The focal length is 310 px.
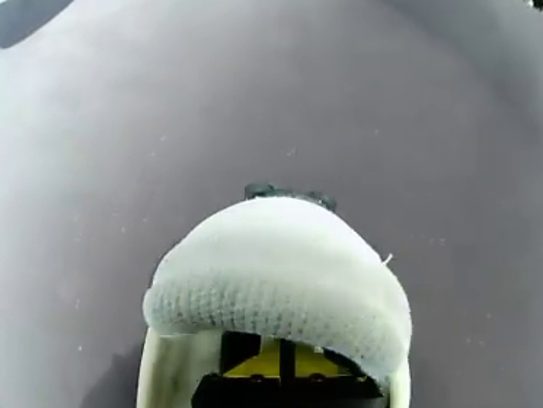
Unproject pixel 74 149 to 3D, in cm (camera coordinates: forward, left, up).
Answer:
(17.1, 12.9, 3.8)

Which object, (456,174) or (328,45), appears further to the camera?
(328,45)

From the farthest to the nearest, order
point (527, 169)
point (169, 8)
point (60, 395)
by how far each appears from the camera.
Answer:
point (169, 8) → point (527, 169) → point (60, 395)

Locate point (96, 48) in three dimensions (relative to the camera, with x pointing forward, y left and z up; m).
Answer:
(0.191, 0.137, 0.123)

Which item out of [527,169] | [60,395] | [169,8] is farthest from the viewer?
[169,8]

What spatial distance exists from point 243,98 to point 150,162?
2.60 inches

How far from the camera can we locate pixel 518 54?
19.7 centimetres

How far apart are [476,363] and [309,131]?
0.573 feet

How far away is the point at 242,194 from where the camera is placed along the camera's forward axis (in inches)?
6.39

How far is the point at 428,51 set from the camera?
0.189 meters

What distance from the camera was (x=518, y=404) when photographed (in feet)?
0.419

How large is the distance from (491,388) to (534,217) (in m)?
0.122

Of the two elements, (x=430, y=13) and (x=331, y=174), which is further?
(x=430, y=13)

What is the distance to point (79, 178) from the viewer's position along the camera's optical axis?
0.166 m

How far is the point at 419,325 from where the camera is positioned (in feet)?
0.477

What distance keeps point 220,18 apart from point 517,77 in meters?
0.251

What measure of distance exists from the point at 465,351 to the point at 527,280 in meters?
0.070

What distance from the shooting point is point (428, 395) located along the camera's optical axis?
0.135 m

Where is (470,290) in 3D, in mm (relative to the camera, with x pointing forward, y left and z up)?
(149, -118, -50)

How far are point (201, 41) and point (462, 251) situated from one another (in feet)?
0.706

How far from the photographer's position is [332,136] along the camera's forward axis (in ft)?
0.561

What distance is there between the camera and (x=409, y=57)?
187 millimetres
